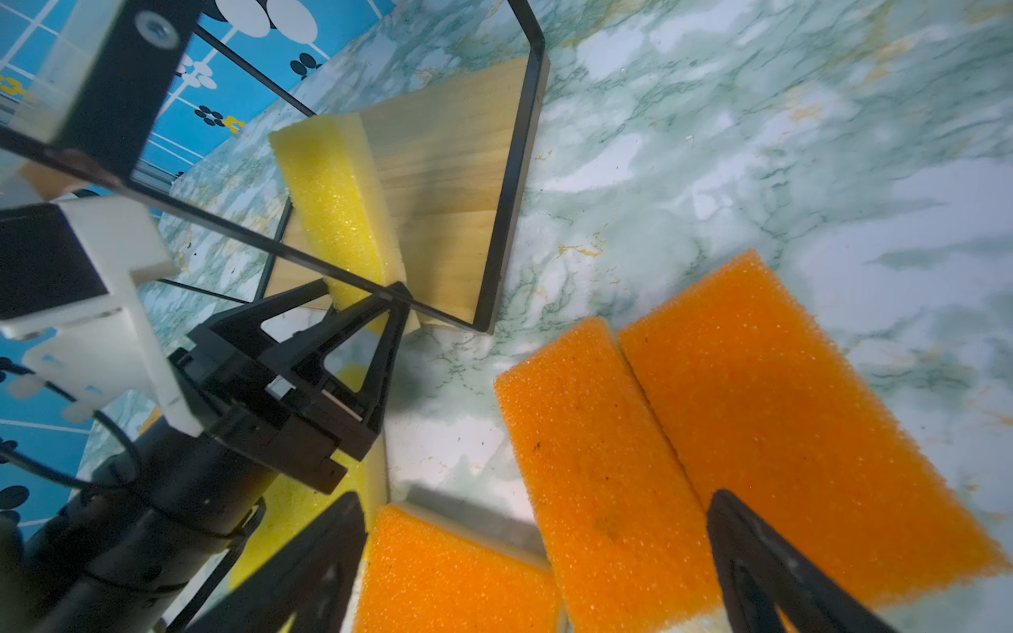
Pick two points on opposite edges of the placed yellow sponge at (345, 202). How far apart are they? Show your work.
True size ≈ 4.9 cm
Opposite edges: (299, 218), (382, 191)
Apparent size = √((382 − 299)² + (218 − 191)²) = 87 px
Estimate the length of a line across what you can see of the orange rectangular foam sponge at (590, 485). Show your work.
True size ≈ 6.8 cm
Opposite edges: (531, 505), (675, 457)
Apparent size = √((675 − 531)² + (505 − 457)²) = 152 px
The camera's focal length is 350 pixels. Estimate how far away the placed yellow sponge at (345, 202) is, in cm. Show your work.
Distance = focal length × true size / apparent size = 350 × 4.9 / 87 = 19.7 cm
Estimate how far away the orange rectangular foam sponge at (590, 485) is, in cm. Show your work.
Distance = focal length × true size / apparent size = 350 × 6.8 / 152 = 15.7 cm
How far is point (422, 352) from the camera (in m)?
0.25
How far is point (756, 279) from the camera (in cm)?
14.5
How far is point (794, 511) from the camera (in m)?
0.12
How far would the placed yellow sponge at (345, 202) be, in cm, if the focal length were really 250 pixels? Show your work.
Distance = focal length × true size / apparent size = 250 × 4.9 / 87 = 14.1 cm
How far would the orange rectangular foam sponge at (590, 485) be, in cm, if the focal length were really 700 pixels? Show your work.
Distance = focal length × true size / apparent size = 700 × 6.8 / 152 = 31.3 cm
